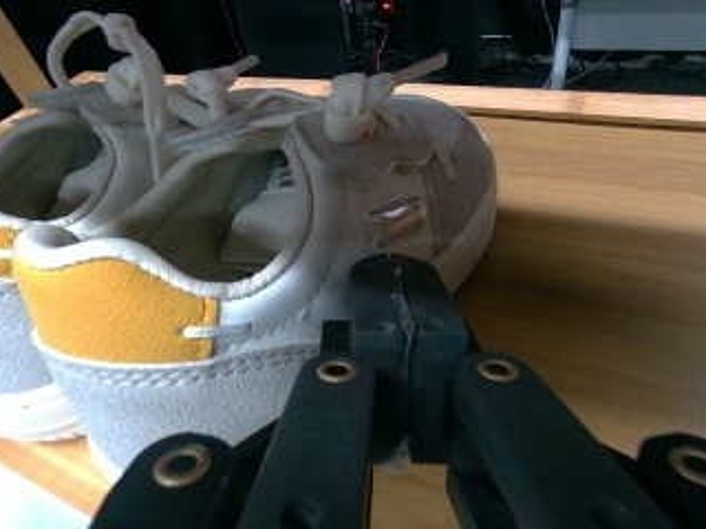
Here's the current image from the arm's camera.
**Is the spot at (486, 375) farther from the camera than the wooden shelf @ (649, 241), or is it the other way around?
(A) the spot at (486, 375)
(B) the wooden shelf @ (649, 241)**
(B)

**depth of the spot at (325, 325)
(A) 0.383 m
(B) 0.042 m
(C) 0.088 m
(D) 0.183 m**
(C)

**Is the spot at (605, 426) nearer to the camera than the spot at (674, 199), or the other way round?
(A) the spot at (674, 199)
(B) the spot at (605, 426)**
(B)

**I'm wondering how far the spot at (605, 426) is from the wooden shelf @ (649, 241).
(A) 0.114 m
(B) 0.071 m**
(B)

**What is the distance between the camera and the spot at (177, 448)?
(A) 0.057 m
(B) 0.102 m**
(A)

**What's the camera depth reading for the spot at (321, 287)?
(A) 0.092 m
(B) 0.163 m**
(A)

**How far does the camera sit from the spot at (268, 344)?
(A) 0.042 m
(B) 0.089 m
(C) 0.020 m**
(B)

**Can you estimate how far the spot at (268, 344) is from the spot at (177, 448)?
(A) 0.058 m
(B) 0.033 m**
(B)

